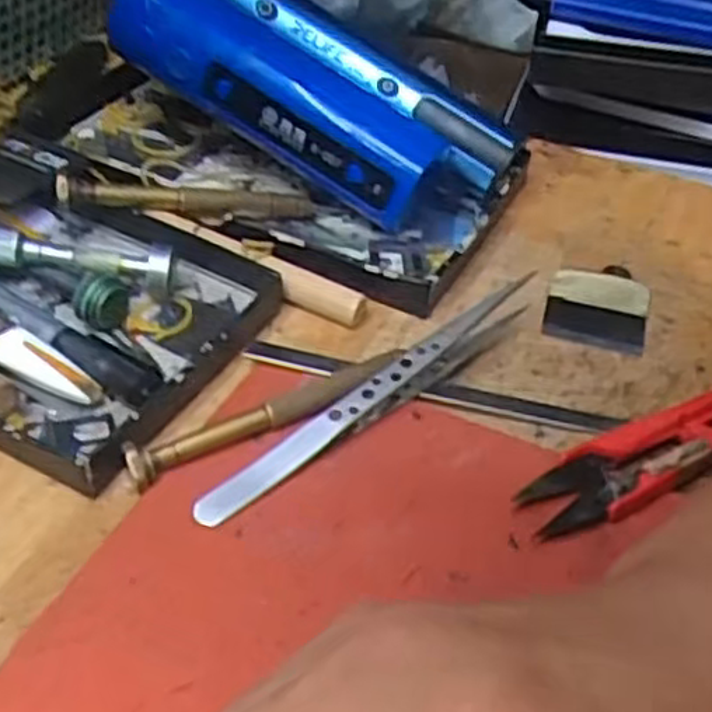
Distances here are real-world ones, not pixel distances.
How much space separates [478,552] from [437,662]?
4.20 inches

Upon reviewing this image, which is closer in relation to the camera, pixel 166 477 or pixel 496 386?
pixel 166 477

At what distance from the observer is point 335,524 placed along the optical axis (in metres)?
0.252

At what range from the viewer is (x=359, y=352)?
0.312m

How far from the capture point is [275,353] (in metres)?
0.296

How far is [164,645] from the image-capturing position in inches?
8.85

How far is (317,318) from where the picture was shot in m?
0.318

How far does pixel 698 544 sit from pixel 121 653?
13.6 cm

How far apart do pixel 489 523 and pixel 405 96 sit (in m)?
0.180

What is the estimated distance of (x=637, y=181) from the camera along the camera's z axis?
0.391 metres

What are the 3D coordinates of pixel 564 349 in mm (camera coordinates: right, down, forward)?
(71, -2, 314)

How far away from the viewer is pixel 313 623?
0.231 metres

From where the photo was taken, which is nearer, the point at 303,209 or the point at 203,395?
the point at 203,395

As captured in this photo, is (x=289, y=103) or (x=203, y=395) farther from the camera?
(x=289, y=103)

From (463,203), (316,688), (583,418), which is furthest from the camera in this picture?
(463,203)

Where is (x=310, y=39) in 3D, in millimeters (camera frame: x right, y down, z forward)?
(-17, -121, 360)

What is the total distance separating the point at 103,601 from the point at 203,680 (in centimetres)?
3.4

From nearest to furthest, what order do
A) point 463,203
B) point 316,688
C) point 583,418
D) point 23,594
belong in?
point 316,688 → point 23,594 → point 583,418 → point 463,203

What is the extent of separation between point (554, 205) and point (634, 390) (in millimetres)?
104

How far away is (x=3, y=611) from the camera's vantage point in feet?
0.770

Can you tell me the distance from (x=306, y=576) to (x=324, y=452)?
0.130 feet

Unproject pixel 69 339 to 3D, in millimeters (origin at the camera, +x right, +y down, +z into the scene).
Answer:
(-87, -5, 286)

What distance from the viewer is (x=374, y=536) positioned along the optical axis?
25.1 centimetres
